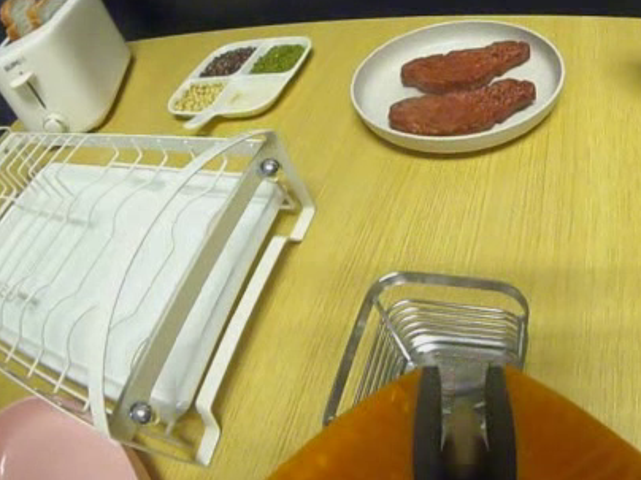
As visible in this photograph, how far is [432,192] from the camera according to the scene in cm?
38.1

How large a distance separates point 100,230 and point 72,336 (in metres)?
0.121

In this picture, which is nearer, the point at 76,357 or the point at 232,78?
the point at 76,357

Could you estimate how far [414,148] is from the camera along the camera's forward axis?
1.316 feet

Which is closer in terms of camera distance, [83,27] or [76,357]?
[76,357]

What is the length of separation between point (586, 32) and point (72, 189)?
1.915 ft

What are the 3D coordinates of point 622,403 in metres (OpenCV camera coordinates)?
(0.155, 0.110, 0.237)

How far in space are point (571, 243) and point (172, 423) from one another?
0.981 feet

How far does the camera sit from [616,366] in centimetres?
25.3

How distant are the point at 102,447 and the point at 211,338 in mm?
131

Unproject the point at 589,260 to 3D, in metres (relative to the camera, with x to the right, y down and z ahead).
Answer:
(0.169, 0.019, 0.300)

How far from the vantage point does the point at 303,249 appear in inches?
15.22

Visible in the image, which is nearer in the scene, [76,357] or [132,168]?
[76,357]

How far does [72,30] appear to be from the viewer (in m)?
0.554

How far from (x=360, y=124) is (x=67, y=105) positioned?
1.258 feet

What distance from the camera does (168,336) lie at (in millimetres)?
295

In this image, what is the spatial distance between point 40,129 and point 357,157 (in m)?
0.437

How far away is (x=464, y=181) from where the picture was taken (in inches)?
14.89

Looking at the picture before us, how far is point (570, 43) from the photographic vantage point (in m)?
0.445

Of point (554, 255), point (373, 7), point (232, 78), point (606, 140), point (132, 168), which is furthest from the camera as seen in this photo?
point (373, 7)

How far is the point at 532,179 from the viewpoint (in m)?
0.357

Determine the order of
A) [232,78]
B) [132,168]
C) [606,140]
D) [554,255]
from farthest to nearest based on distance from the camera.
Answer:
[232,78]
[132,168]
[606,140]
[554,255]

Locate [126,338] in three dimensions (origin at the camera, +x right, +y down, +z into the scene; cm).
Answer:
(-15.2, 8.8, 37.4)
